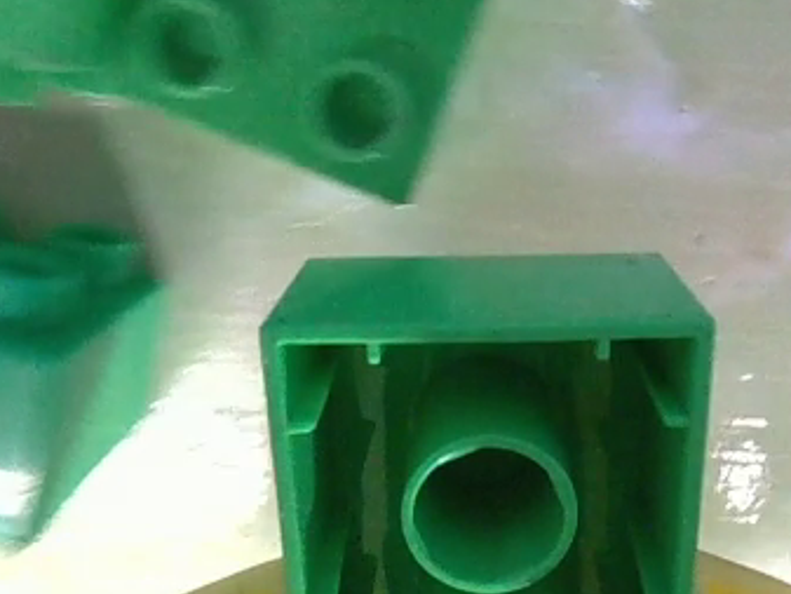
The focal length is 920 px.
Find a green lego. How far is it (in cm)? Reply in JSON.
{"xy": [489, 419], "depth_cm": 7.2}
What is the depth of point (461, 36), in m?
0.085
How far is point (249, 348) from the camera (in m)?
0.112
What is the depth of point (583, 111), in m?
0.106
